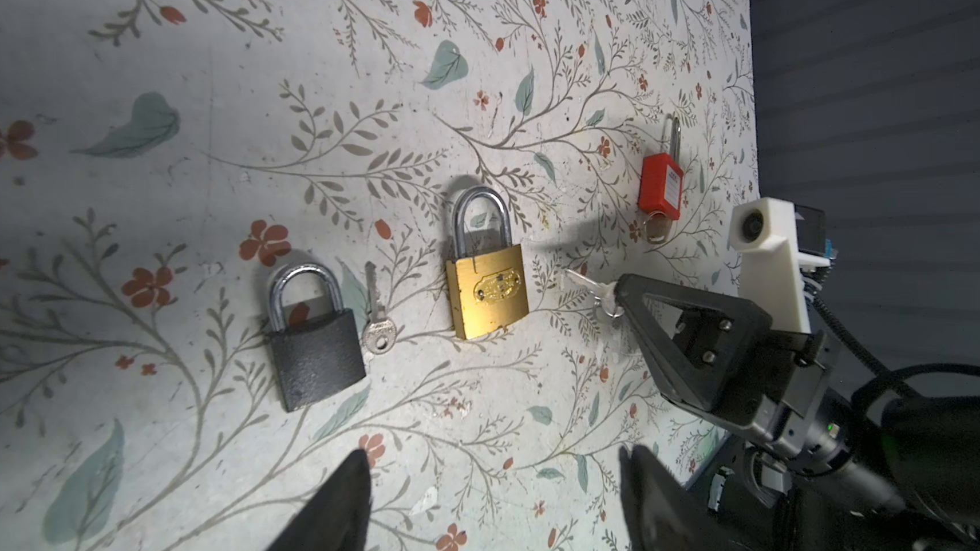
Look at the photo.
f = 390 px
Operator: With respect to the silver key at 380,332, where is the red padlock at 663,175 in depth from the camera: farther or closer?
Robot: farther
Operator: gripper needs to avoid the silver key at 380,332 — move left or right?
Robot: right
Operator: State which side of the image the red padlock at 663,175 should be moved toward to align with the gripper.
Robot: left
